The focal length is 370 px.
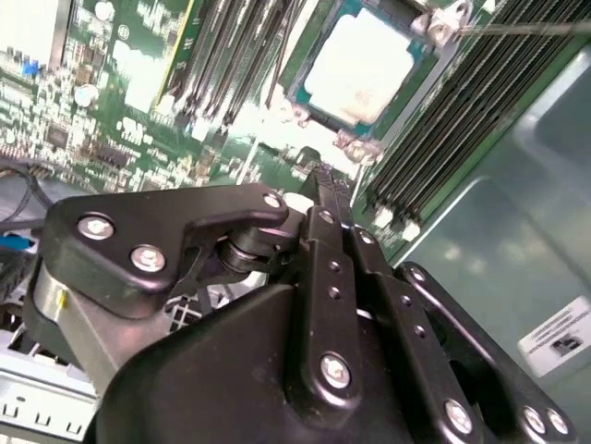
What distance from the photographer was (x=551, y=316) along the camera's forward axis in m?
0.139

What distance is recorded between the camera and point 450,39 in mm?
177

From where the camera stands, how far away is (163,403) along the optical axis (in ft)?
0.168

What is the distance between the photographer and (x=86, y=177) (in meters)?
0.225

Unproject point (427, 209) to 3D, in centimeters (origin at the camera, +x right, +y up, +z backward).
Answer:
(8.3, 0.7, -22.9)

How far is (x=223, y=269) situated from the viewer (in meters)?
0.109

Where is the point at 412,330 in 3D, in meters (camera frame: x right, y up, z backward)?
(0.027, -0.025, -0.083)

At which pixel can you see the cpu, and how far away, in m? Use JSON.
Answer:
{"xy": [358, 65], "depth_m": 0.178}

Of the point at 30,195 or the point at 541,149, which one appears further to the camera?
the point at 30,195

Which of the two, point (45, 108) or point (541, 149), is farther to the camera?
point (45, 108)

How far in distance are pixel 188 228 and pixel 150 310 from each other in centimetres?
2.2

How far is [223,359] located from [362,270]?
0.182 ft

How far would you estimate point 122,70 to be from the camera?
0.622ft

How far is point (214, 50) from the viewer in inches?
7.08

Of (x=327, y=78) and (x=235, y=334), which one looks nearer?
(x=235, y=334)

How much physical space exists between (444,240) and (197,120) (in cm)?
15.5

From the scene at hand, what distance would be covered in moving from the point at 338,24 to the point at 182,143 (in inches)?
4.17

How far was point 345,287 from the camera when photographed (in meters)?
0.087
